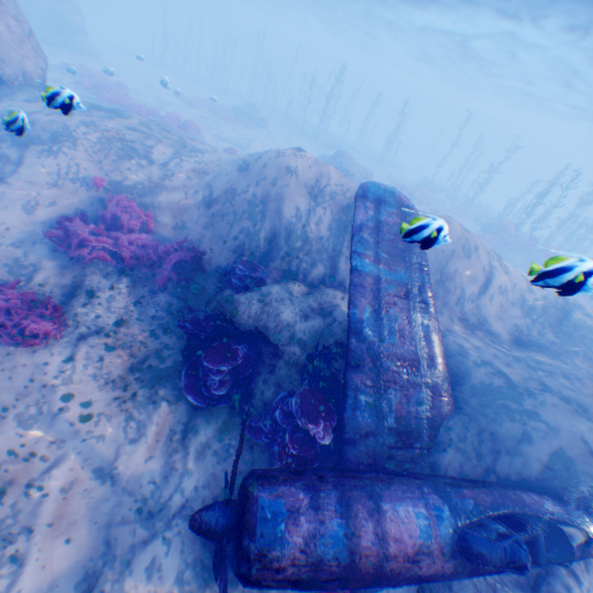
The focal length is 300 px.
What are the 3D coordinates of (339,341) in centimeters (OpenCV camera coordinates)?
(101, 105, 692)

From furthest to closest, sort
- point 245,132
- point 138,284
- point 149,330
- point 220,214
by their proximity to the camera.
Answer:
point 245,132 > point 220,214 > point 138,284 > point 149,330

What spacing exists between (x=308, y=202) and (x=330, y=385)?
534 cm

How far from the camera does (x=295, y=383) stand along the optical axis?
649 cm

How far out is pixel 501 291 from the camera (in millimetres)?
9320

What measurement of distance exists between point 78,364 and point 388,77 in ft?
295

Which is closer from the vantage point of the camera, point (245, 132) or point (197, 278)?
point (197, 278)

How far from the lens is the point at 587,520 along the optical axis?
507 centimetres

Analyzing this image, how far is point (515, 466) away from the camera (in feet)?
18.7

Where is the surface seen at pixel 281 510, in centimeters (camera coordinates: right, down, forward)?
(-20, 287, 397)

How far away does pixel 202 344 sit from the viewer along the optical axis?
7.04m

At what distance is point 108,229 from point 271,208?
4.33m

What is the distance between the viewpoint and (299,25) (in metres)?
53.9

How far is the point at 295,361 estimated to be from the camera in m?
6.54

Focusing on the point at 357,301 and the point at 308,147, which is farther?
the point at 308,147

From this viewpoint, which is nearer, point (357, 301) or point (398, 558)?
point (398, 558)

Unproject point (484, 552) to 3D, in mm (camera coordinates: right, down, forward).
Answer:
(2618, 3574, 4137)

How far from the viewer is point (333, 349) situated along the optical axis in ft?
22.2

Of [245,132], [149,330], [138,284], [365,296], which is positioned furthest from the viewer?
[245,132]

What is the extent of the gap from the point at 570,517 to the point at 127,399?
8113 millimetres

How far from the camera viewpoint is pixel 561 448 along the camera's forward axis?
560cm

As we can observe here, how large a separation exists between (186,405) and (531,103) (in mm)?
53586

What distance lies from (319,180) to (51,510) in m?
9.19
